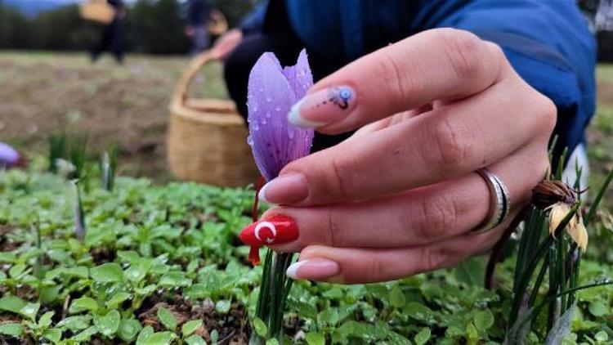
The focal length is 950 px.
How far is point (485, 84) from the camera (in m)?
0.319
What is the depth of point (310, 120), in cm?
28.0
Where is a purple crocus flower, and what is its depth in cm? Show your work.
Position in the image: (275, 112)
Edge pixels: (271, 179), (278, 60)
Size in the image = √((278 − 271)² + (179 − 60)²) = 119 px
Physical size ≈ 3.9 cm
Depth = focal length × physical size / size in the image = 950 × 3.9 / 119 = 31.1 cm
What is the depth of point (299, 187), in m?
0.306
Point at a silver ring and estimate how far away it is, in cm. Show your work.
Position in the image: (496, 201)
Edge pixels: (494, 174), (494, 227)
Size in the image = 227 − 174 = 53 px
Physical size ≈ 1.9 cm
Depth = focal length × physical size / size in the image = 950 × 1.9 / 53 = 34.1 cm
